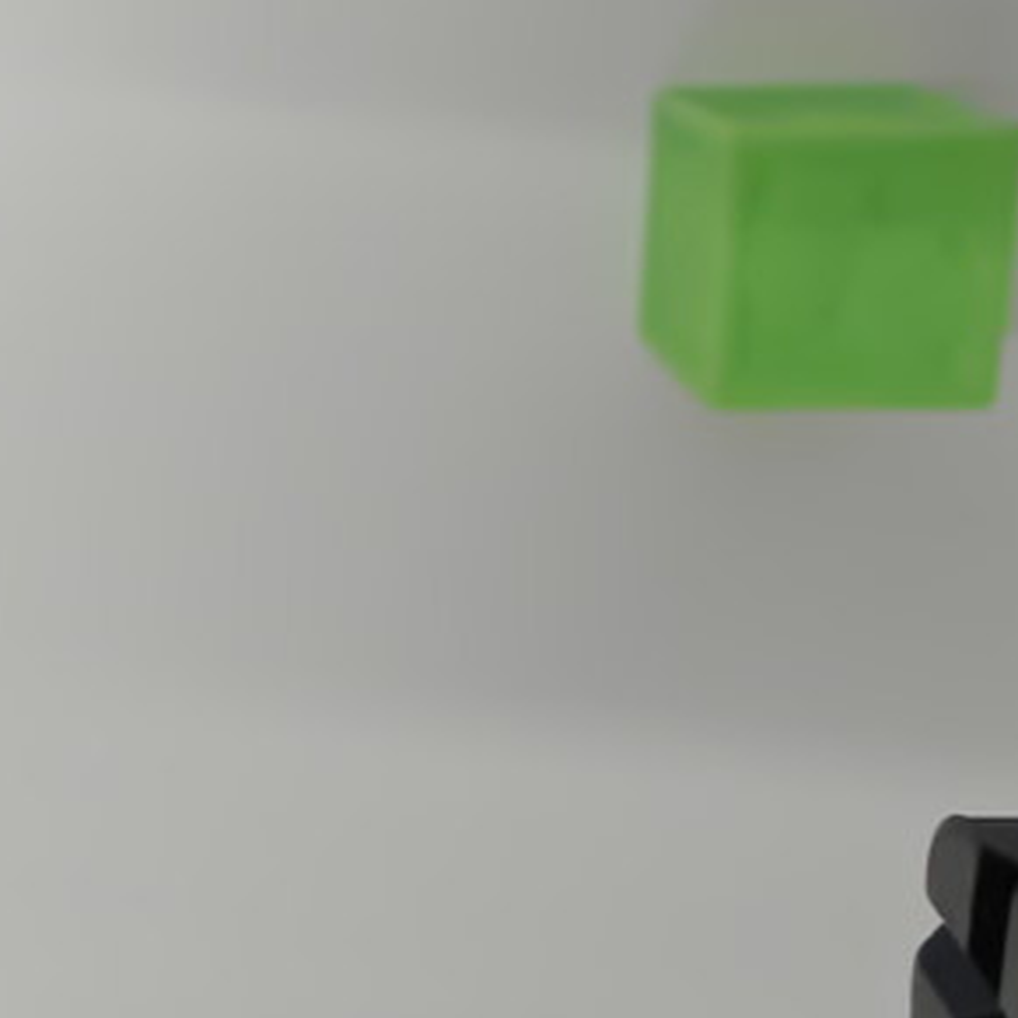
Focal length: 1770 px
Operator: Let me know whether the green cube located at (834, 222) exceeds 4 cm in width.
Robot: Yes
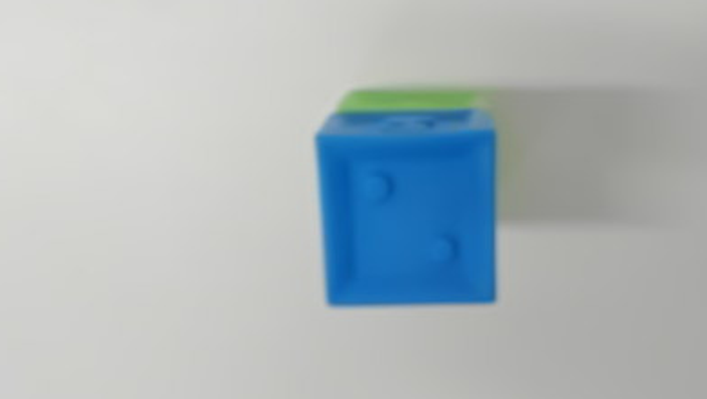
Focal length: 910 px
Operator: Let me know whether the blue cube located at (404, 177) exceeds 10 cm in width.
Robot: No
